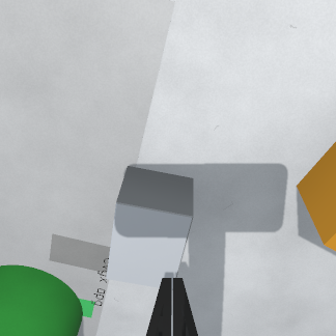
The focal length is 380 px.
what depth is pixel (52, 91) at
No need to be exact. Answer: 18 cm
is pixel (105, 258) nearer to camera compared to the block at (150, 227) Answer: no
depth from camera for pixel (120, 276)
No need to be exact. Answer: 18 cm
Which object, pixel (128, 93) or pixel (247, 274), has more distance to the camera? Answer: pixel (247, 274)
